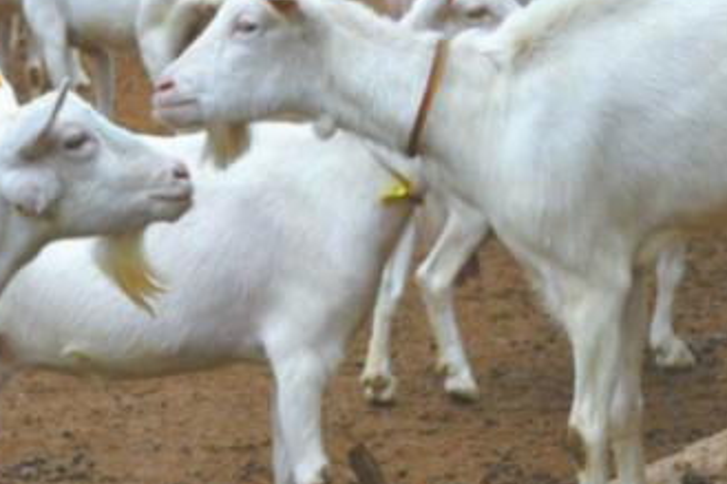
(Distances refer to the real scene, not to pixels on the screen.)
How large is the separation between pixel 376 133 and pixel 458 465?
7.98 ft

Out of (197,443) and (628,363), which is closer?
(628,363)

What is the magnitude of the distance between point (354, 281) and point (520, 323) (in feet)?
12.5

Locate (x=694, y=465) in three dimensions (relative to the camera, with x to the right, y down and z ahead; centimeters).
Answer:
(95, 64, 762)

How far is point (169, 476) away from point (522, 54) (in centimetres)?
280

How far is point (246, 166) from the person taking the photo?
25.7ft

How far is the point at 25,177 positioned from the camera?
19.2 ft

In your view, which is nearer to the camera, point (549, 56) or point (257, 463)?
point (549, 56)

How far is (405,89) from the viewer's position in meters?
6.99

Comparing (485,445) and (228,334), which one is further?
(485,445)

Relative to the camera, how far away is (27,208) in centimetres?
586

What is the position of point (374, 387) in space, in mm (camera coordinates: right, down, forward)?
(42, 549, 10054)

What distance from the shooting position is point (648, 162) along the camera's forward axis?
6.77 metres

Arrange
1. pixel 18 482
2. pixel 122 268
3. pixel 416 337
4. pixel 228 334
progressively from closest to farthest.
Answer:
pixel 122 268
pixel 228 334
pixel 18 482
pixel 416 337

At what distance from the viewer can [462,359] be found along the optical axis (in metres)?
10.1

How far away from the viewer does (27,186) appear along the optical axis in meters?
5.85

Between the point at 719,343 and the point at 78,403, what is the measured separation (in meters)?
2.60

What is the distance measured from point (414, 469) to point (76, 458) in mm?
1209

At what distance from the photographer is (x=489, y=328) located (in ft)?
36.9

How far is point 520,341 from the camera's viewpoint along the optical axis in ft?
36.1

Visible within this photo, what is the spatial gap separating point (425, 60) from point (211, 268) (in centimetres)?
99

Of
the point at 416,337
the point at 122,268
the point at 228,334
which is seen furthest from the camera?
the point at 416,337

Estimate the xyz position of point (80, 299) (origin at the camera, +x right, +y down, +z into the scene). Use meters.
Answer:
(-0.80, 0.16, 7.54)
